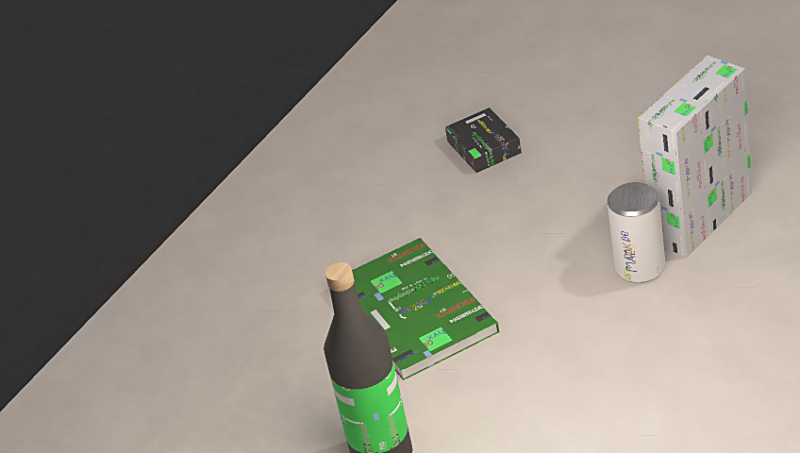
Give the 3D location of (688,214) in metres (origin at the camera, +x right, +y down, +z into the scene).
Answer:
(0.372, -0.015, 2.542)

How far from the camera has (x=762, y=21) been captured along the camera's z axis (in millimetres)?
2947

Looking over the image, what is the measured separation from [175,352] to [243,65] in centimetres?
200.7

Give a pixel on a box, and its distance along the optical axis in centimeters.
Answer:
[698, 152], 250.6 centimeters

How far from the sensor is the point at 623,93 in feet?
9.405

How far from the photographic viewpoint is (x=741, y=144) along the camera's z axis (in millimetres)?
2587

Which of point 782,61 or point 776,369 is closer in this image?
point 776,369

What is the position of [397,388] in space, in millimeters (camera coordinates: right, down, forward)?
(-3, 191, 2321)

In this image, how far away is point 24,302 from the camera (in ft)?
13.180

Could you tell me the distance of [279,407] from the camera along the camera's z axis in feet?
8.171

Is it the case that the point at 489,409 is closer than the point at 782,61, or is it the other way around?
the point at 489,409

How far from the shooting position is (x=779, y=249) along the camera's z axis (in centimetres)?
256.5

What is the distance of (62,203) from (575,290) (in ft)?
6.353

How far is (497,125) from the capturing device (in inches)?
110.65

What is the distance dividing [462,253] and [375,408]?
1.355ft

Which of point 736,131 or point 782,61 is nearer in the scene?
point 736,131

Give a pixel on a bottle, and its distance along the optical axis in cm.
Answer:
[362,373], 226.2 cm

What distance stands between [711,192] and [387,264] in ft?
1.442

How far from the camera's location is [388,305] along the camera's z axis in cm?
257.5
